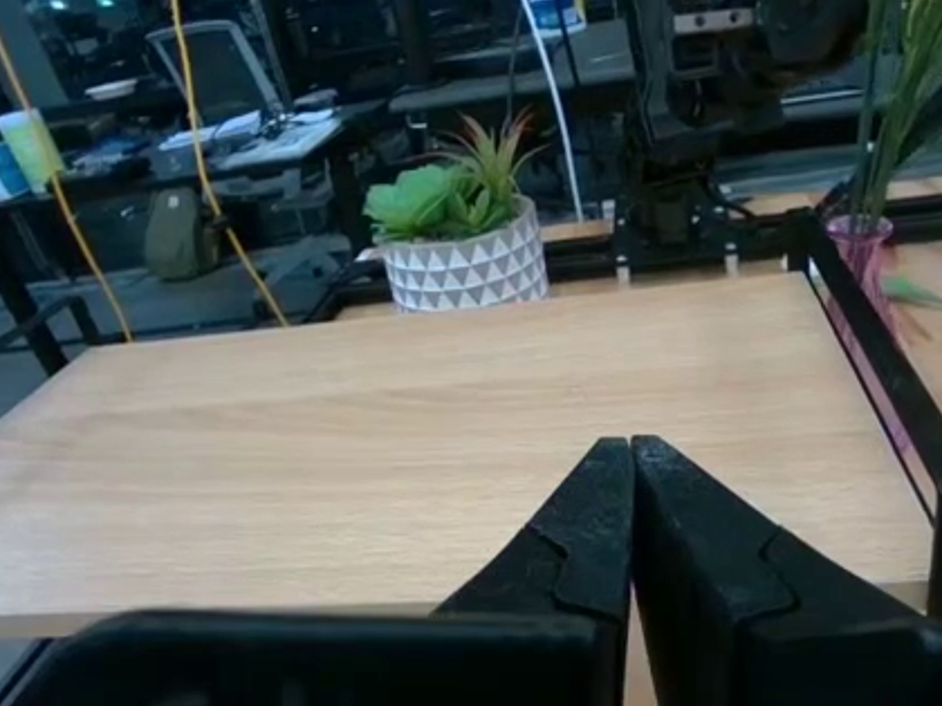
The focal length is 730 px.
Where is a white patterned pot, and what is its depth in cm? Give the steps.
Location: (476, 272)
Edges: (385, 269), (541, 245)
Apparent size = √((541 − 385)² + (269 − 245)²) = 158 px
Physical size ≈ 12.6 cm
Distance from the camera = focal length × physical size ÷ apparent size = 730 × 12.6 ÷ 158 = 58.2 cm
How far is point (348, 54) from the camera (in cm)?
318.7
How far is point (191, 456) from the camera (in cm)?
30.5
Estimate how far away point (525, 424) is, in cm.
28.5
